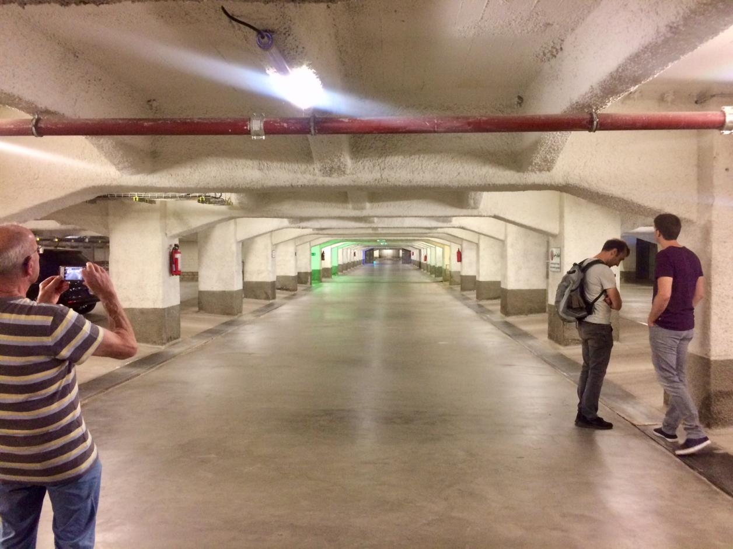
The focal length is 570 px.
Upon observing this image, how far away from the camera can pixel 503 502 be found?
155 inches

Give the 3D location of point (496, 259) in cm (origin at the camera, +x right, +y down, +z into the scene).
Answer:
(457, -52, 2003)

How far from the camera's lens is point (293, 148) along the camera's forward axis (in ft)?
20.5

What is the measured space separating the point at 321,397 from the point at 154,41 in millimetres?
4288

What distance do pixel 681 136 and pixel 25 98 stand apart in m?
5.87

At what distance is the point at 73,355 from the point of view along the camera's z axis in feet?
7.23

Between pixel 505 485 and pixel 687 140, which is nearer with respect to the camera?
pixel 505 485

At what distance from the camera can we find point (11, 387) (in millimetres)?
2164

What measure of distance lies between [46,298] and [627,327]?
11.9 meters

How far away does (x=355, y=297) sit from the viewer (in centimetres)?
2202

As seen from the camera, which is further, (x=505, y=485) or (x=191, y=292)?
(x=191, y=292)

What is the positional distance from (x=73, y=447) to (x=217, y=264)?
546 inches

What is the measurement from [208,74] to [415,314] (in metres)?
11.8

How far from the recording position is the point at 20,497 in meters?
2.27

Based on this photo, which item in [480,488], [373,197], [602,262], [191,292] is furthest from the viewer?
[191,292]

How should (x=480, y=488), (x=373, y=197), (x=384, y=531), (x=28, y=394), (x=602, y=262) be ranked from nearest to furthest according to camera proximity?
(x=28, y=394) → (x=384, y=531) → (x=480, y=488) → (x=602, y=262) → (x=373, y=197)

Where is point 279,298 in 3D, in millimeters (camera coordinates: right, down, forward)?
(-3305, 917, 21578)

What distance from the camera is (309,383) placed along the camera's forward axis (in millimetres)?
7676

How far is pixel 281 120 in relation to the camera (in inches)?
165

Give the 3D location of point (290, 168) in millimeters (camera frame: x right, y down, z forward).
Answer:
(-837, -1173, 6309)

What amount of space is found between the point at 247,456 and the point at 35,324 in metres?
3.06

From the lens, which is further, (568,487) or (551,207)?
(551,207)

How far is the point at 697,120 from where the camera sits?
414 centimetres
